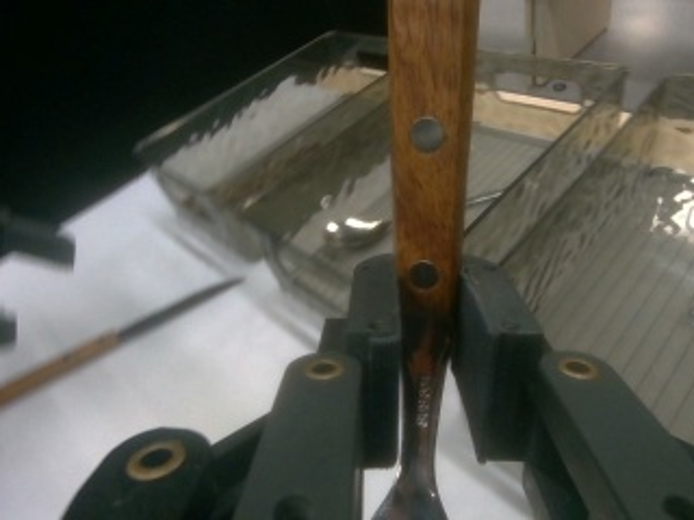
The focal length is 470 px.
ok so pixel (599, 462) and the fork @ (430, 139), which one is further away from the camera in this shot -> Probably the fork @ (430, 139).
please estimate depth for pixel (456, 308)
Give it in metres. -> The camera is 0.087 metres from pixel (456, 308).
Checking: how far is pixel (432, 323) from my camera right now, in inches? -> Close to 3.4 inches.
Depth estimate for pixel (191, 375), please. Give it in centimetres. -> I'd estimate 33.8 centimetres.
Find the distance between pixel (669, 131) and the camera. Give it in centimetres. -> The depth is 32.5 centimetres.
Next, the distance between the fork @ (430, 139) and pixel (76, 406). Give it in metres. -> Approximately 0.364 metres.
